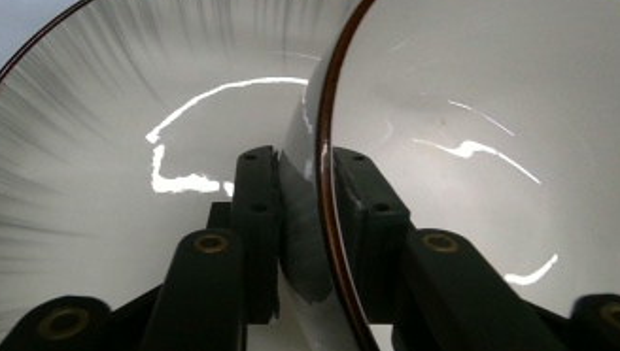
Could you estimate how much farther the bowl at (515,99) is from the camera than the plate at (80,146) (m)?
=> ~0.023m
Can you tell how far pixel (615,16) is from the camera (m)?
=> ~0.101m
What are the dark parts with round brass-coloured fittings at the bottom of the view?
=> They are the fingers of your gripper.
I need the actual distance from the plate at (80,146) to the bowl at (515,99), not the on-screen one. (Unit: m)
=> ~0.126m
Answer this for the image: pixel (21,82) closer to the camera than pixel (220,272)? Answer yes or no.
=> No
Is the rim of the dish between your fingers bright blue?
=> No, the rim of that dish is brown, not bright blue.
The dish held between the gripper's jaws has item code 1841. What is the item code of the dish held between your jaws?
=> 1841
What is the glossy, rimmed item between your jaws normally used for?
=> Holding or serving food
